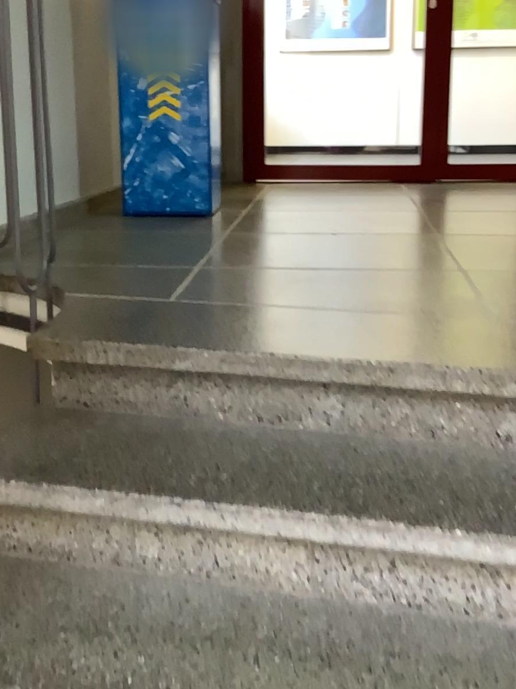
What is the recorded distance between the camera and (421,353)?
1.76 metres

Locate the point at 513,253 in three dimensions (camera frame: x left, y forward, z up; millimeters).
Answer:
(-732, 2677, 261)

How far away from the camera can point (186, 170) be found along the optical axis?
3.64 meters

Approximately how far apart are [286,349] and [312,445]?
195mm

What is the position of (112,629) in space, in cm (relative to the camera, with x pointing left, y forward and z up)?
(22, 147, -43)

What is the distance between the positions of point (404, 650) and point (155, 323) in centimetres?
87

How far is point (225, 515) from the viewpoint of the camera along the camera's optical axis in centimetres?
153

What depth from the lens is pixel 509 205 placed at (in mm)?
3698

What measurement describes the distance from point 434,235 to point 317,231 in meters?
0.39

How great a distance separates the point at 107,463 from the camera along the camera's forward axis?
1.67 meters

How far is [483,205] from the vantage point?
3717 mm

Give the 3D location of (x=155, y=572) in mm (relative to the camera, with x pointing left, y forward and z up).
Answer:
(173, 1617, -382)

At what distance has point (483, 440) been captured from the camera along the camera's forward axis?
168 centimetres

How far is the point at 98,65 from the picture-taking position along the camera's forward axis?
3679mm

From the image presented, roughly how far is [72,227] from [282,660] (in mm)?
2208

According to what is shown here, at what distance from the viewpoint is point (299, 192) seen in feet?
13.9

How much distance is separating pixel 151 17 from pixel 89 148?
0.57 m

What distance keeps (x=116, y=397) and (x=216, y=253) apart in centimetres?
96
